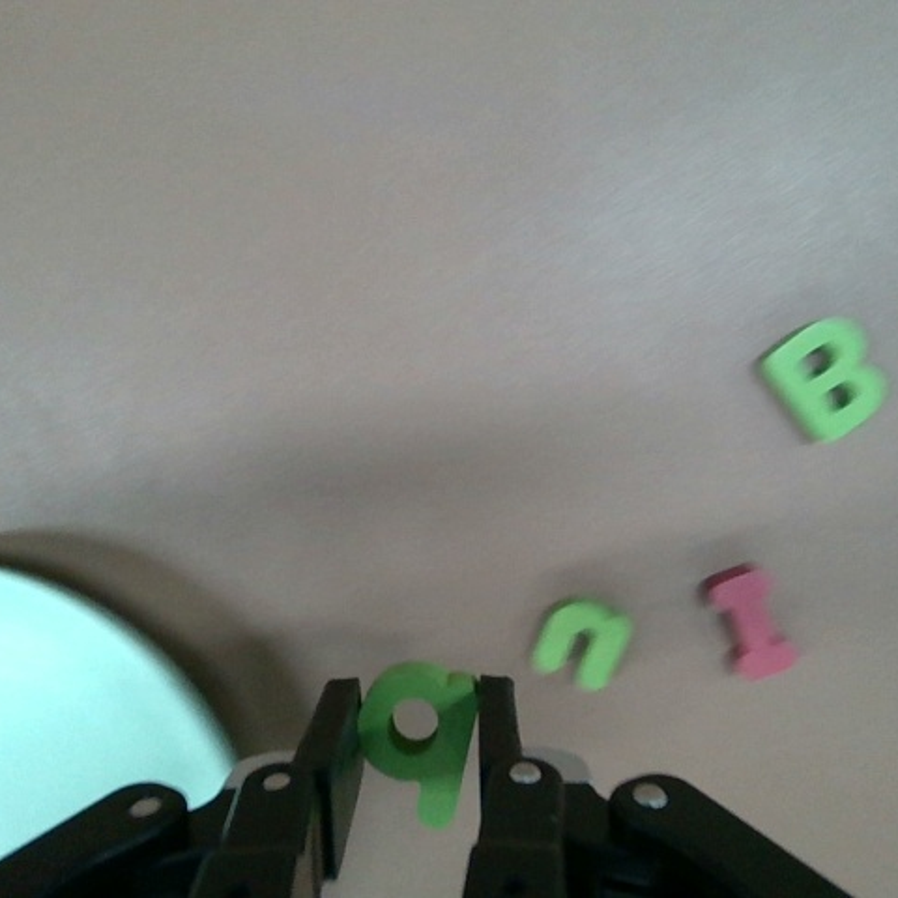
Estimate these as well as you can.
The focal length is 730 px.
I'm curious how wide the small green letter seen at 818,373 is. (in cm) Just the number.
2.8
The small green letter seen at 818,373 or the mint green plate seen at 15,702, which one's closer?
small green letter
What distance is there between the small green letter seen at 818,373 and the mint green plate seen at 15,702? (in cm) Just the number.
27.4
